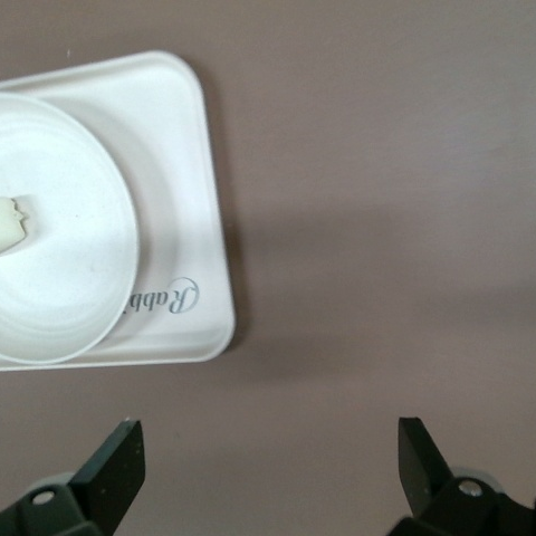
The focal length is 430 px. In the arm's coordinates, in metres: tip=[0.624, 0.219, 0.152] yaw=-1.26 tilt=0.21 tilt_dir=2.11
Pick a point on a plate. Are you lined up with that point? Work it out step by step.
Plate: pixel (40, 302)
Spot straight below the gripper: (326, 317)
Gap right in the picture ≈ -0.234 m
Gap up in the picture ≈ 0.005 m
Picture right, in the arm's axes = (cos(yaw), sin(yaw)) = (cos(-1.26), sin(-1.26)) = (0.306, -0.952)
Picture up, in the arm's axes = (-sin(yaw), cos(yaw)) = (0.952, 0.306)
Move = gap right × picture right + gap up × picture up = -0.234 × (0.306, -0.952) + 0.005 × (0.952, 0.306) = (-0.067, 0.224) m
Target = tip + move = (0.624, 0.219) + (-0.067, 0.224) = (0.557, 0.443) m
Length of the move = √((-0.067)² + 0.224²) = 0.234 m
Lined up (within 0.02 m)? 0.234 ≥ 0.02, so no
